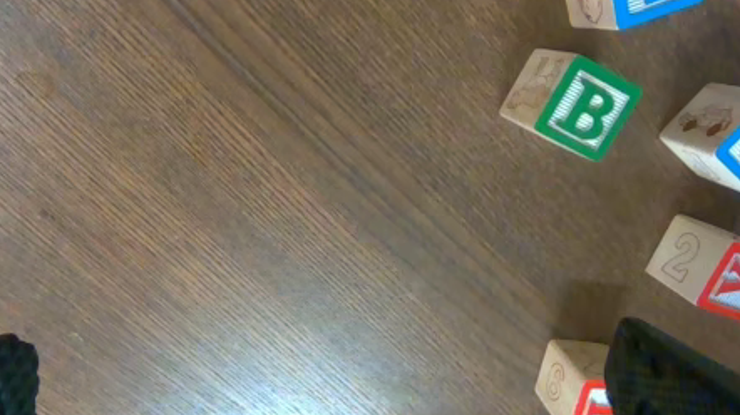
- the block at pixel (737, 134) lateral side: right
